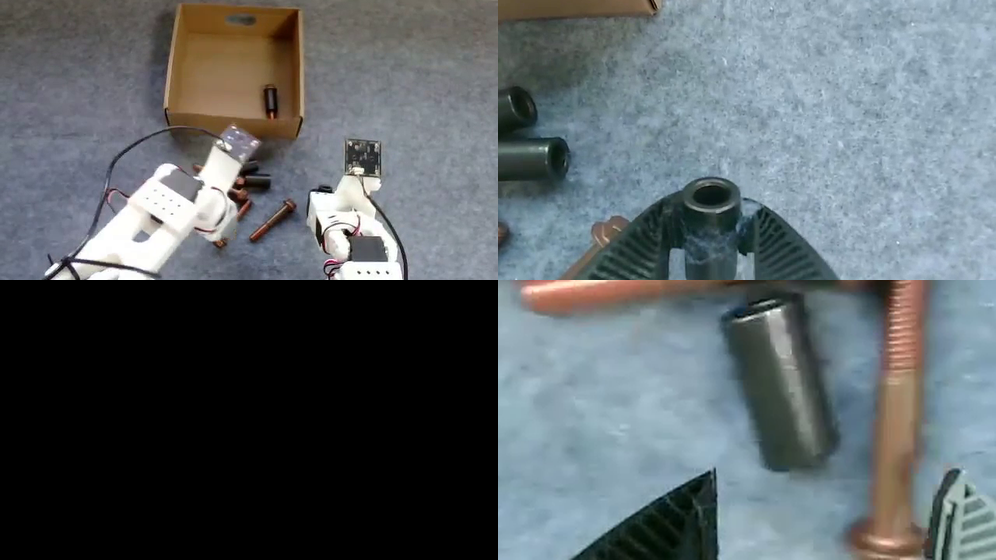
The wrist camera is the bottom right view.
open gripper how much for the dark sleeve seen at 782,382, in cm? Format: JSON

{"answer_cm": 1.6}

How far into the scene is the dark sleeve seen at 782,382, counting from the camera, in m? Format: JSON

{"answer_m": 0.118}

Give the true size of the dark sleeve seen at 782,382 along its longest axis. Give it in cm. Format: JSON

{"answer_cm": 3.6}

